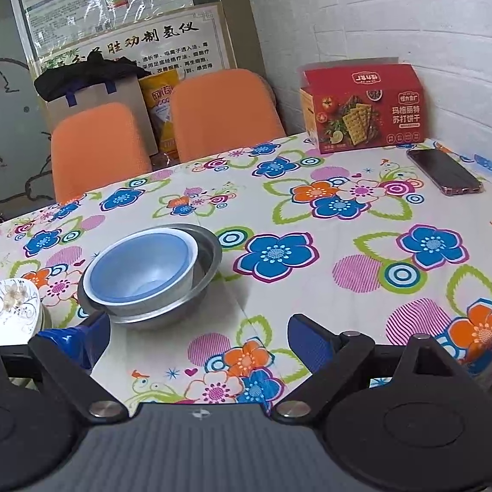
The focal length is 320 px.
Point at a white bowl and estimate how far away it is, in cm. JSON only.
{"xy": [141, 281], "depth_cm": 34.3}
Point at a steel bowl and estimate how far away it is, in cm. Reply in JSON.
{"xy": [208, 262], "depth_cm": 28.9}
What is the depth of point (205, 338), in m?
0.267
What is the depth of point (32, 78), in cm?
129.4
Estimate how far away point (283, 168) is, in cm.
53.1
